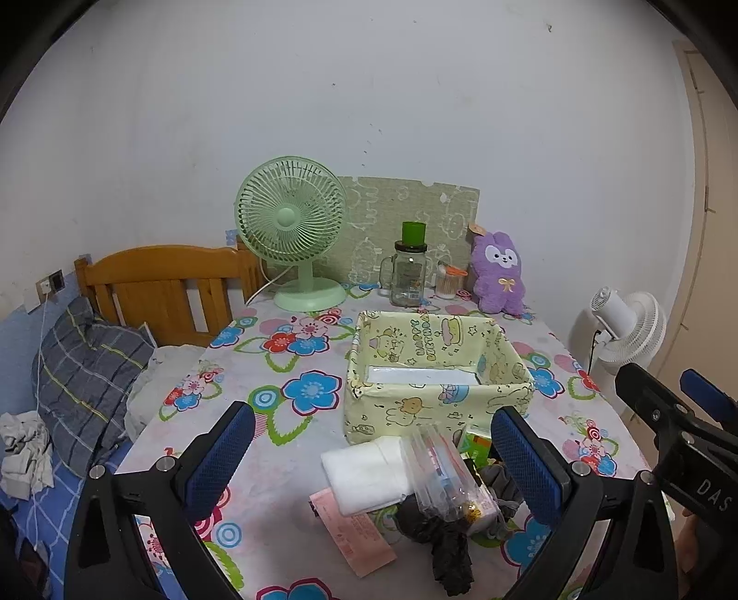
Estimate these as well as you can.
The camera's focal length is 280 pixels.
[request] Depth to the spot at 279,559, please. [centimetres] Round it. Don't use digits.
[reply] seventeen centimetres
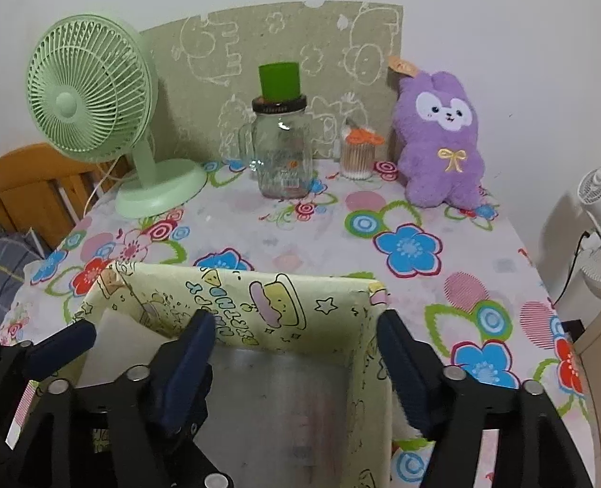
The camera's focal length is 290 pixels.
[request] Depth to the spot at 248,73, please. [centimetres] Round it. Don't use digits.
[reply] forty-two centimetres
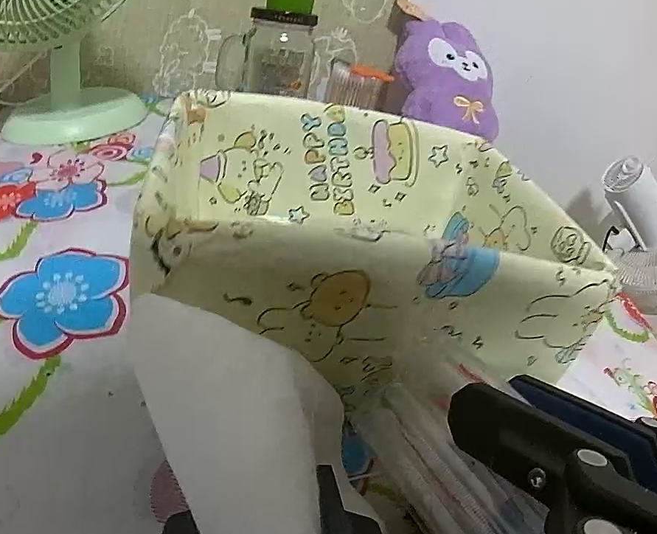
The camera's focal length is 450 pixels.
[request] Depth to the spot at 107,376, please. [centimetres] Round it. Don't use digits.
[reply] nineteen centimetres
